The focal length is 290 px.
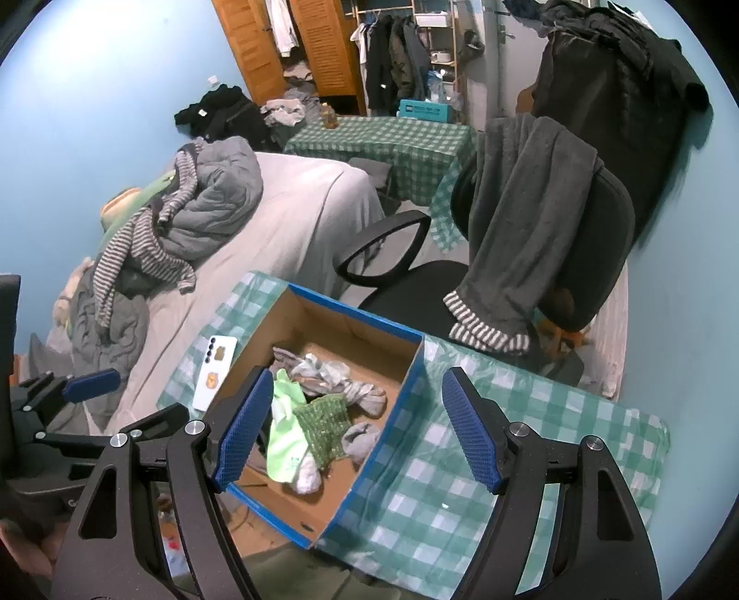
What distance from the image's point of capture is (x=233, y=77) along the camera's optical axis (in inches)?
64.92

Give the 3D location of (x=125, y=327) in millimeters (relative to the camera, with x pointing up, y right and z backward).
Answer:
(-116, -934, -866)

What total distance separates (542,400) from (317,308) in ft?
1.293

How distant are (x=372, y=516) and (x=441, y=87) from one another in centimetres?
217.8

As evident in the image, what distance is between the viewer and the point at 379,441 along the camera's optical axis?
308mm

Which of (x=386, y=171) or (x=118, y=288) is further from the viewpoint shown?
(x=386, y=171)

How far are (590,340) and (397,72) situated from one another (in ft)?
6.586

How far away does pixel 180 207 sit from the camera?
980 mm

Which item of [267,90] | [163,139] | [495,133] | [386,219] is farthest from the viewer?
[267,90]

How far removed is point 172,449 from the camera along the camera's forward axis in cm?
6.7

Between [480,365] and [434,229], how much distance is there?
122.0cm

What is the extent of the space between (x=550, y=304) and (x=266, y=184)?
4.210 feet

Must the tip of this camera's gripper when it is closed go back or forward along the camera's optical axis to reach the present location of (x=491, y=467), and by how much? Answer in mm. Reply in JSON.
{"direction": "back", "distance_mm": 56}

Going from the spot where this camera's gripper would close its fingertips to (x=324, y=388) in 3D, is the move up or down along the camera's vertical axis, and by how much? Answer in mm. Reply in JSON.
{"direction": "down", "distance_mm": 90}

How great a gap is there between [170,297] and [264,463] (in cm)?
93.9

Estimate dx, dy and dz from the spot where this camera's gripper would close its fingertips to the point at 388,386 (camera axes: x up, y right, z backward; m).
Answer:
(-0.099, 0.047, -0.297)

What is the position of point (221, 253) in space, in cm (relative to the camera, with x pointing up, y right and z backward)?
(18.8, -55.7, -107.1)

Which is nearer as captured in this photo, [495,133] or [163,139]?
[495,133]

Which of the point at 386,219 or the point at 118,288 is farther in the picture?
the point at 118,288

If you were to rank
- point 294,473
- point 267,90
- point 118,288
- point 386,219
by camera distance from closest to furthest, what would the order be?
point 294,473
point 386,219
point 118,288
point 267,90

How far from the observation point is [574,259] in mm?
452

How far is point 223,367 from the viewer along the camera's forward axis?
49.8cm

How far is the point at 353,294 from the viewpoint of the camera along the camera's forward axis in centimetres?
128.6

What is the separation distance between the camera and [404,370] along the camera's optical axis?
433mm

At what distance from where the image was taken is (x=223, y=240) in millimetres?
1088

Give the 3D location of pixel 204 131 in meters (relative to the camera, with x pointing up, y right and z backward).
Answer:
(1.168, -1.069, -1.530)

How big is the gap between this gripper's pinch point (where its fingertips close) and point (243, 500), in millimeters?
300
